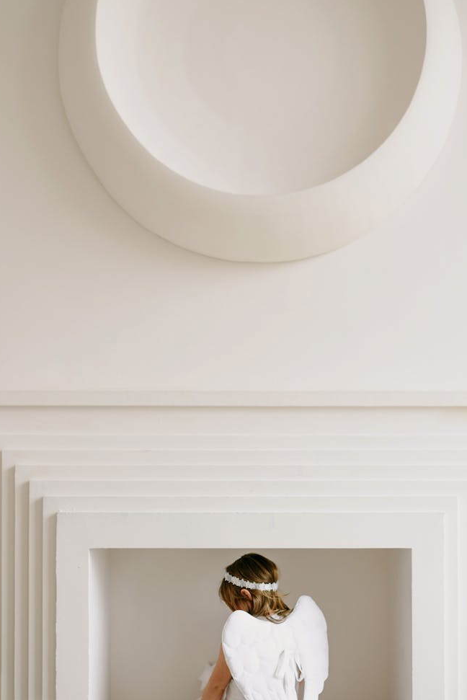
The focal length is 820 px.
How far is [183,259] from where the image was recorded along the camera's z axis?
1624 mm

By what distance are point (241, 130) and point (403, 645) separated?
3.55 feet

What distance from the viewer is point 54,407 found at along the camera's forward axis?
5.20 ft

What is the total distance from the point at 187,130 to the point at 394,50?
440mm

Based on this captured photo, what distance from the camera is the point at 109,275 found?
1622mm

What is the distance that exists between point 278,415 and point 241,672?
48 centimetres

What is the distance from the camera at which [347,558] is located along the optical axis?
177 cm

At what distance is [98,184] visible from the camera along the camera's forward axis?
1631mm

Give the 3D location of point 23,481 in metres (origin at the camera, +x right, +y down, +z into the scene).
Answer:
(-0.40, 0.25, 1.57)

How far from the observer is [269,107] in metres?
1.65

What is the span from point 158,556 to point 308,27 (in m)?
1.14

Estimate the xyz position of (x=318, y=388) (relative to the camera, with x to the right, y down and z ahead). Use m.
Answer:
(0.17, 0.08, 1.61)

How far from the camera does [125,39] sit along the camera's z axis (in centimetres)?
163

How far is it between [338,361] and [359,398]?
0.09 meters

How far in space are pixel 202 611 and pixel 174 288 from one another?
28.0 inches

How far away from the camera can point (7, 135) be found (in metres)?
1.63

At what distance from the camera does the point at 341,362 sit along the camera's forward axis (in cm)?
161

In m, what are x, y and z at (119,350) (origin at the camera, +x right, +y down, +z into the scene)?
(-0.22, 0.00, 1.61)
